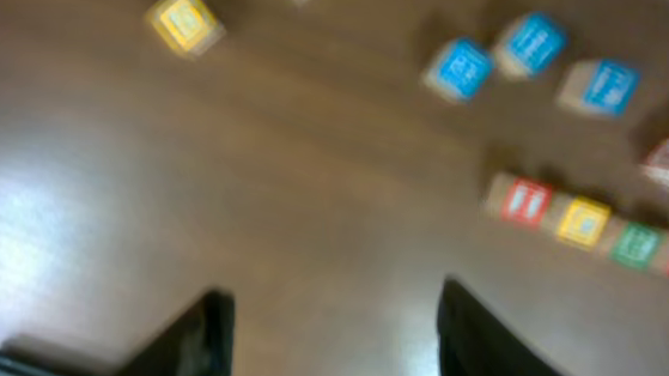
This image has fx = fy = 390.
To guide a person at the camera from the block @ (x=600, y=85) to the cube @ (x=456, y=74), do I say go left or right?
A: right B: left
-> B
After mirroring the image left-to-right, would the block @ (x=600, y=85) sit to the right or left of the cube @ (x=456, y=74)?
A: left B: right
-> A
